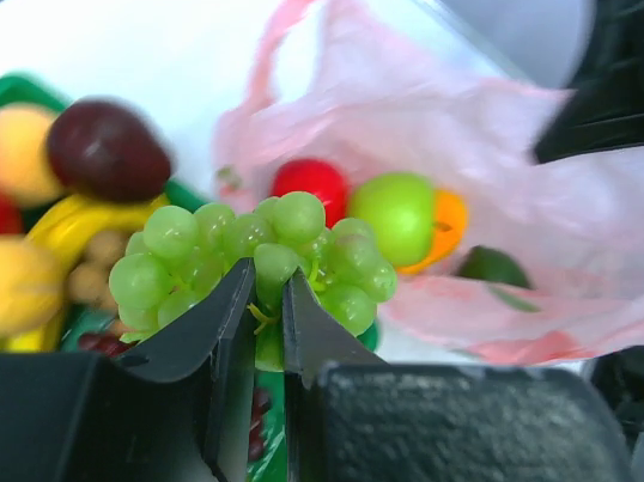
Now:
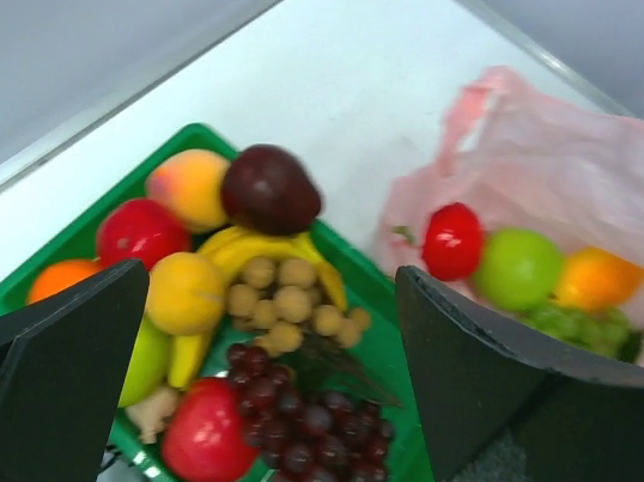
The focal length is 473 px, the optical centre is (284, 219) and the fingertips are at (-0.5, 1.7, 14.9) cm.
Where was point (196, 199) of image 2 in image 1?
[21, 167]
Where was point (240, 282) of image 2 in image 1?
[83, 263]
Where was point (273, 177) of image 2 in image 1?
[107, 138]
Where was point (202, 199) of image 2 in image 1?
[28, 167]
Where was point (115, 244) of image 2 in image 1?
out of view
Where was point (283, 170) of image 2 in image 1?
[117, 129]
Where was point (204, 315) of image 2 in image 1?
[33, 312]
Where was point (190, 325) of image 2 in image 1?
[19, 326]
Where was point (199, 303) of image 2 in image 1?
[24, 300]
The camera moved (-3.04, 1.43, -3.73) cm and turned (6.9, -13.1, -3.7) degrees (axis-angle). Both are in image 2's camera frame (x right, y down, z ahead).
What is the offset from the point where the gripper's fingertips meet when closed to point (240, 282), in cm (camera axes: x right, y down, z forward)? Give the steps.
In image 1: (83, 263)
Lens distortion: small
Corrected for the turn = (83, 263) rotated by (-6.9, 13.1, 3.7) degrees = (195, 307)
Shift in x = 195 - 240 = -45 px
Pixels from centre = 195 - 284 = -89 px
Depth = (focal length * move right - pixels from centre * move ahead) / shift = (473 * (-3.04) - (-89) * (-3.73)) / (-45) = (-1437.92 - 331.97) / (-45) = -1769.89 / (-45) = 39.3 cm
Right of the camera = (x - centre x) * depth / focal length = (240 - 284) * 39.3 / 473 = -3.7 cm
Down from the camera = (y - centre y) * depth / focal length = (282 - 219) * 39.3 / 473 = 5.2 cm
From the fingertips = (right, down, depth) - fingertips = (-3.7, 5.2, 39.3) - (-0.5, 1.7, 14.9) = (-3.2, 3.5, 24.4) cm
Between the fingers? no
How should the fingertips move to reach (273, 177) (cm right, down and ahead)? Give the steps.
In image 1: (107, 138)
Lens distortion: small
Corrected for the turn = (107, 138) rotated by (-6.9, 13.1, 3.7) degrees = (227, 192)
Shift in x = 227 - 273 = -46 px
Pixels from centre = 227 - 284 = -57 px
Depth = (focal length * move right - pixels from centre * move ahead) / shift = (473 * (-3.04) - (-57) * (-3.73)) / (-46) = (-1437.92 - 212.61) / (-46) = -1650.53 / (-46) = 35.9 cm
Right of the camera = (x - centre x) * depth / focal length = (273 - 284) * 35.9 / 473 = -0.8 cm
Down from the camera = (y - centre y) * depth / focal length = (177 - 219) * 35.9 / 473 = -3.2 cm
From the fingertips = (right, down, depth) - fingertips = (-0.8, -3.2, 35.9) - (-0.5, 1.7, 14.9) = (-0.3, -4.9, 21.0) cm
Between the fingers? no
